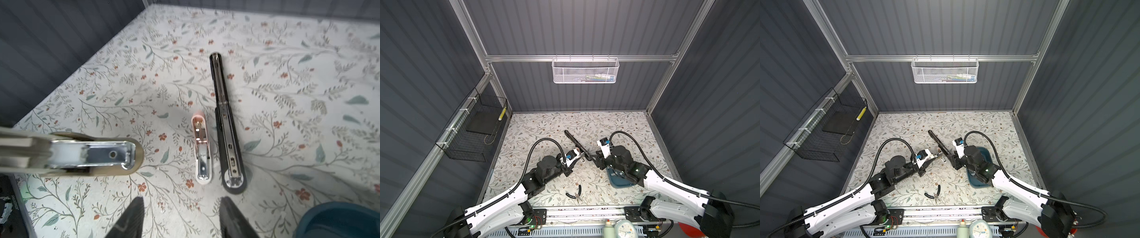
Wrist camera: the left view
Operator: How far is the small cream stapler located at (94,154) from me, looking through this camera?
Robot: ~106 mm
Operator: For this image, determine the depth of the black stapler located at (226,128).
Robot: ~279 mm
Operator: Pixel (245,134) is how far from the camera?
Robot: ~295 mm
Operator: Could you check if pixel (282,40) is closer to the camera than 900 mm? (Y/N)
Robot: Y
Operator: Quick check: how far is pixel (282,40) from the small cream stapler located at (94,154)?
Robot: ~454 mm
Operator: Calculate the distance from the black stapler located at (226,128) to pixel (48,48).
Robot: ~623 mm
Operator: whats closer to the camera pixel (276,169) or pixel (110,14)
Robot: pixel (276,169)
